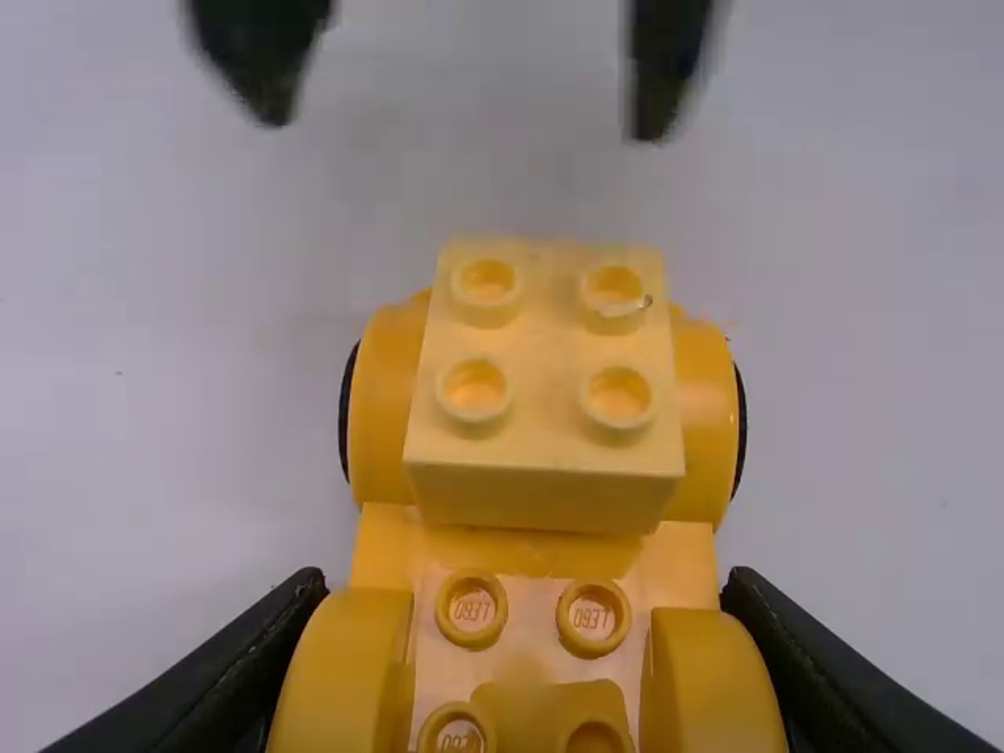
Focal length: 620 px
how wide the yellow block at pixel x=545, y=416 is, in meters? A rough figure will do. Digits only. 0.03
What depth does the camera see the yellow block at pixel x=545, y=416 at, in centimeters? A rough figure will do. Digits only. 7
